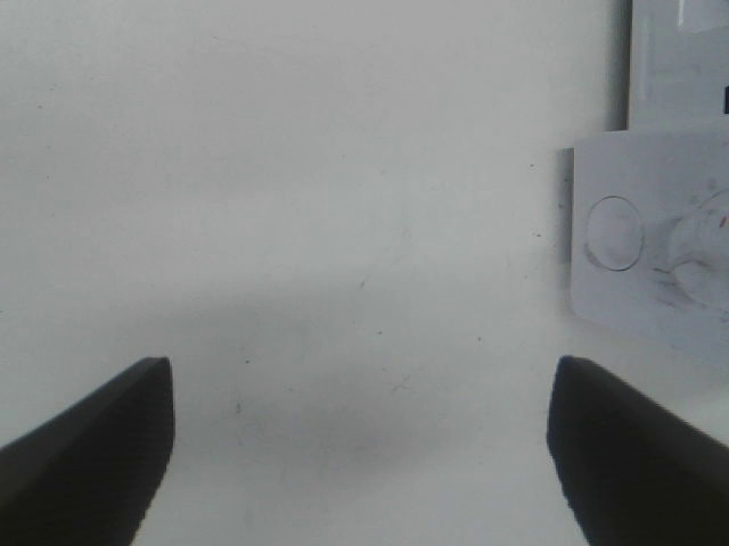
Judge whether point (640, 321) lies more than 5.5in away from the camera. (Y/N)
Y
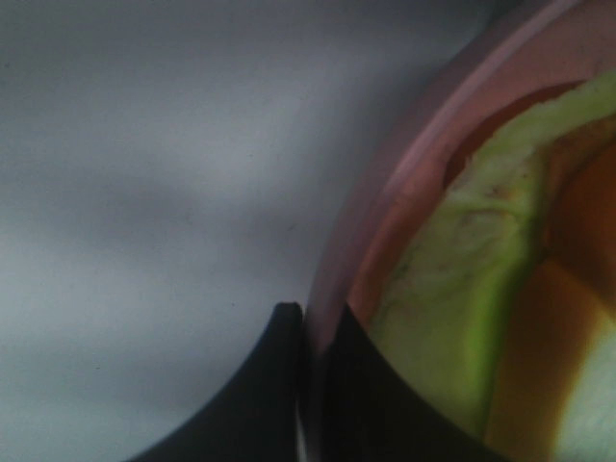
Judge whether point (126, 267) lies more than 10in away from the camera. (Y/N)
N
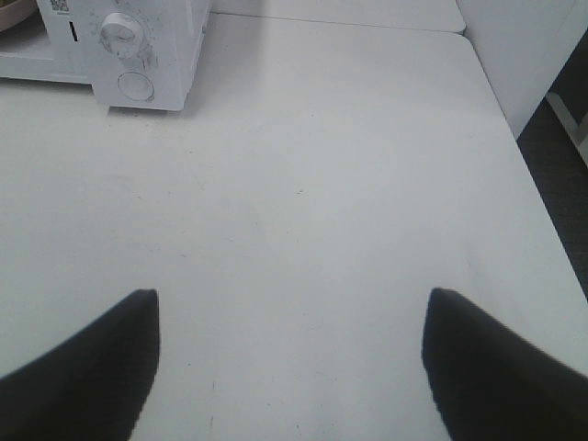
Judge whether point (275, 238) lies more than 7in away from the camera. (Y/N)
Y
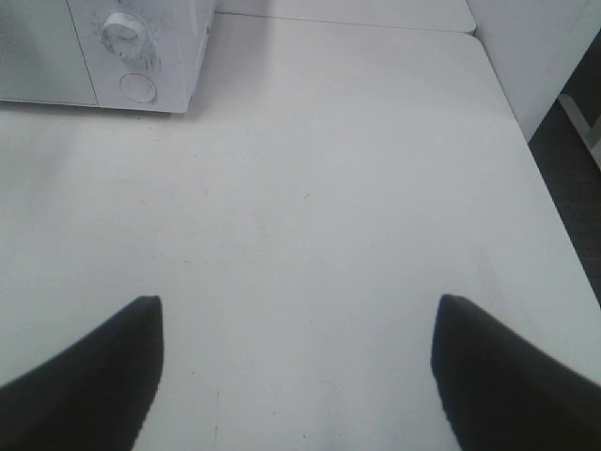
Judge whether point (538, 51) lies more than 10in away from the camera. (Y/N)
Y
